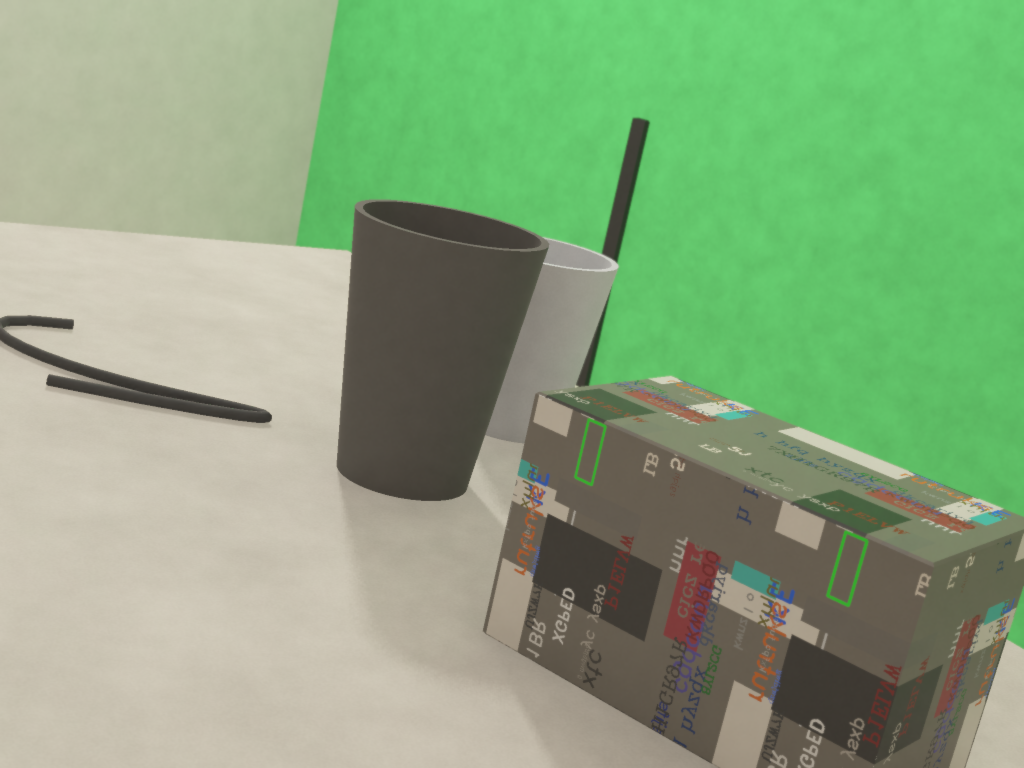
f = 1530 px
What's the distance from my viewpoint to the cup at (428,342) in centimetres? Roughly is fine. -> Approximately 55 centimeters.
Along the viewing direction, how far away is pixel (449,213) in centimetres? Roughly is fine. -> 60 centimeters from the camera.
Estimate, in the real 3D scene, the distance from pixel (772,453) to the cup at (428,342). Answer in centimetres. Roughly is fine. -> About 16 centimeters apart.
